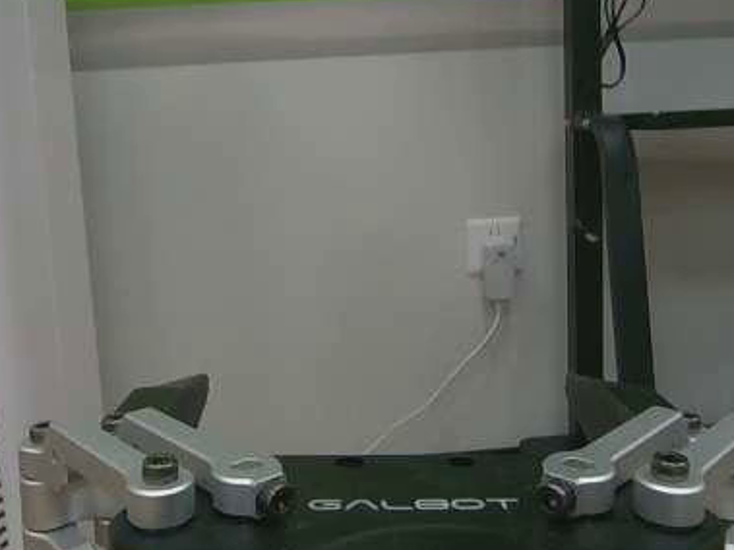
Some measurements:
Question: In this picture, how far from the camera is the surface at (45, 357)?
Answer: Somewhere near 74.4 centimetres.

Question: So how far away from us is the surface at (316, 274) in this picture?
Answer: Its depth is about 117.3 centimetres.

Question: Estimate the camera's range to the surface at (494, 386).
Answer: Looks like 123.9 centimetres.

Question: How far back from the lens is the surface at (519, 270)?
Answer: That's 120.1 centimetres.

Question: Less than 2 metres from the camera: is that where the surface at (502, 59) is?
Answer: Yes

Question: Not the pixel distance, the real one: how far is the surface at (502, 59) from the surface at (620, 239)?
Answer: It comes to 36.0 centimetres.

